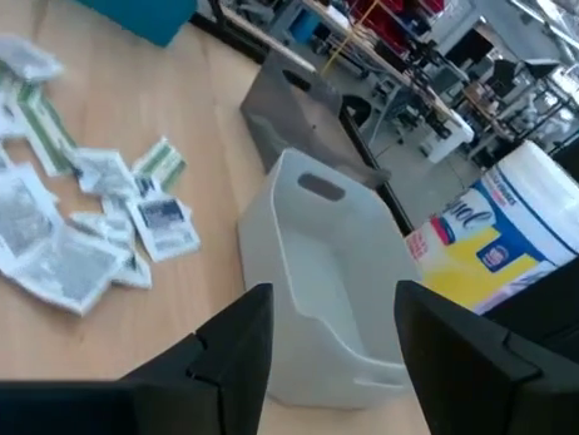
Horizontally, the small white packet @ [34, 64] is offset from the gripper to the left.
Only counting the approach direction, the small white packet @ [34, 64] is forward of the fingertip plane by 248mm.
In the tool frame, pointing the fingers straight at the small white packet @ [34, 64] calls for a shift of 218mm left and 65mm up.
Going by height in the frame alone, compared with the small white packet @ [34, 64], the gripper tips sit lower.
